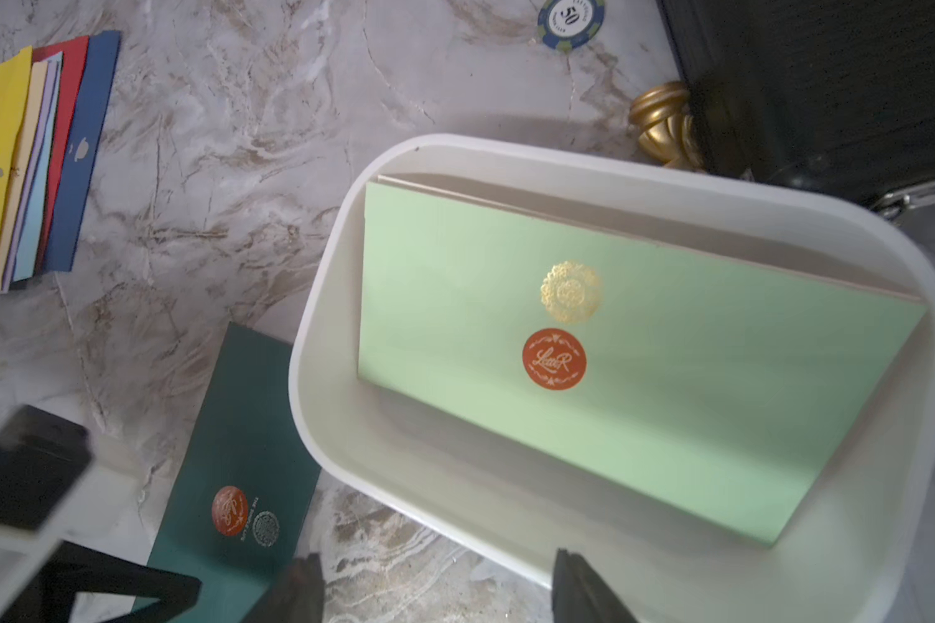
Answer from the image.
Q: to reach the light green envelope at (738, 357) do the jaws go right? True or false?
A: True
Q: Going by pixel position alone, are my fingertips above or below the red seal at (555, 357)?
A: Below
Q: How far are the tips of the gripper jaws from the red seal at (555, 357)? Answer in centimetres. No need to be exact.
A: About 12 cm
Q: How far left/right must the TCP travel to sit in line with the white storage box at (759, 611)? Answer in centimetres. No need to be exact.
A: Right: 12 cm
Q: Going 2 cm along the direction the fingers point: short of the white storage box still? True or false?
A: True
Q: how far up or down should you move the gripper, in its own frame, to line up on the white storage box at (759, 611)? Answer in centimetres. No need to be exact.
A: Down: 7 cm
